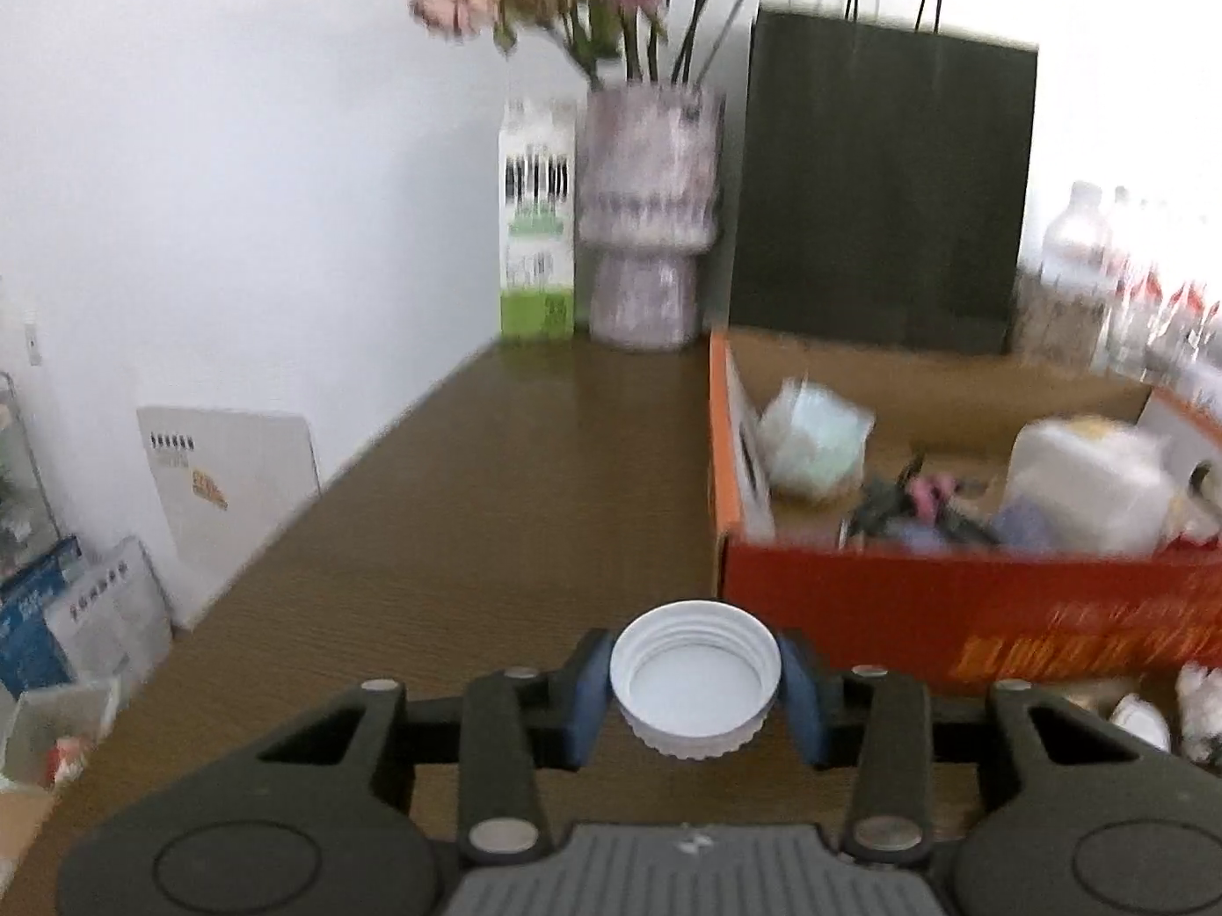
[INFO] the wide white cap grasp width: 33 mm
[INFO] nearest to cam (the box at (959,621)|the wide white cap): The wide white cap
